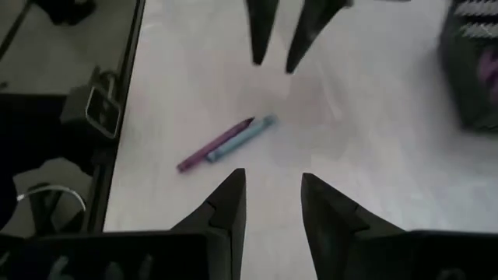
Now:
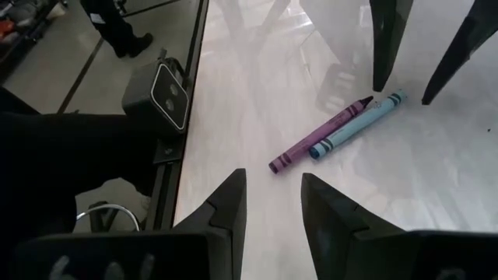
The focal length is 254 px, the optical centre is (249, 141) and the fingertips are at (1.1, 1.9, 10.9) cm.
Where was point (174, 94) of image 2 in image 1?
[106, 109]
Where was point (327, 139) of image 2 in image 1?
[218, 148]
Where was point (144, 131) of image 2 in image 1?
[81, 139]
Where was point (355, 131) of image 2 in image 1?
[237, 144]
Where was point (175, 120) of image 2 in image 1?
[108, 129]
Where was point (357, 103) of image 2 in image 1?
[243, 122]
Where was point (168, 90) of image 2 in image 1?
[101, 106]
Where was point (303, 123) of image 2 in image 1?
[206, 134]
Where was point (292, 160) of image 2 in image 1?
[193, 163]
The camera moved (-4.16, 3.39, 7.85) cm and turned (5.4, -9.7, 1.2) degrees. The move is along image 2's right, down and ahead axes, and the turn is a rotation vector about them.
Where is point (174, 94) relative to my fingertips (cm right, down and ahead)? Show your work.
In image 1: (106, 109)
Lens distortion: small
Corrected for the turn = (106, 109) rotated by (-5.4, 9.7, -1.2) degrees = (159, 137)
Shift in y = 137 − 94 = 43 px
Pixels from centre = 137 − 141 = -4 px
Depth = (focal length × move down − pixels from centre × move ahead) ÷ shift = (254 × 3.39 − (-4) × 7.85) ÷ 43 = (861.06 − (-31.4)) ÷ 43 = 892.46 ÷ 43 = 20.8 cm
Right of the camera = (x − centre x) × depth ÷ focal length = (174 − 249) × 20.8 ÷ 254 = -6.1 cm
Down from the camera = (y − centre y) × depth ÷ focal length = (94 − 141) × 20.8 ÷ 254 = -3.8 cm
From the fingertips = (right, down, depth) − fingertips = (-6.1, -3.8, 20.8) − (1.1, 1.9, 10.9) = (-7.2, -5.7, 9.9) cm
Would closing now pinch that exact spot? no
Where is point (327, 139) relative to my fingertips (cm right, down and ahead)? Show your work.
In image 1: (218, 148)
Lens distortion: small
Corrected for the turn = (218, 148) rotated by (-5.4, 9.7, -1.2) degrees = (262, 172)
Shift in x = 262 − 327 = -65 px
Pixels from centre = 262 − 249 = 13 px
Depth = (focal length × move right − pixels from centre × move ahead) ÷ shift = (254 × (-4.16) − 13 × 7.85) ÷ (-65) = (-1056.64 − 102.05) ÷ (-65) = -1158.69 ÷ (-65) = 17.8 cm
Right of the camera = (x − centre x) × depth ÷ focal length = (327 − 249) × 17.8 ÷ 254 = 5.5 cm
Down from the camera = (y − centre y) × depth ÷ focal length = (139 − 141) × 17.8 ÷ 254 = -0.1 cm
From the fingertips = (right, down, depth) − fingertips = (5.5, -0.1, 17.8) − (1.1, 1.9, 10.9) = (4.4, -2.0, 6.9) cm
Would closing now pinch that exact spot? no
